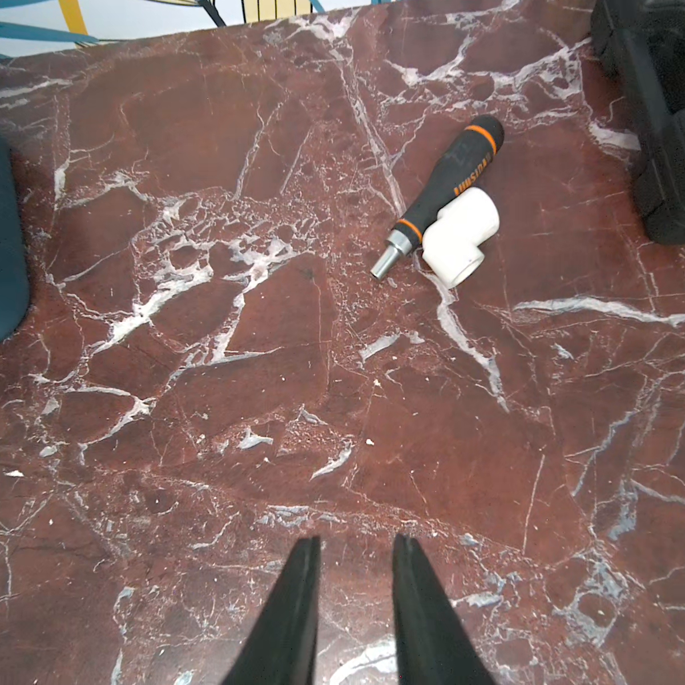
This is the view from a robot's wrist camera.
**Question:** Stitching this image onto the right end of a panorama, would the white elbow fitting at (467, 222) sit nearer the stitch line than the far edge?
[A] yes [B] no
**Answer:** B

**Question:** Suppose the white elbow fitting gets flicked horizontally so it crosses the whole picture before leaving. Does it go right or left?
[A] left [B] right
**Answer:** A

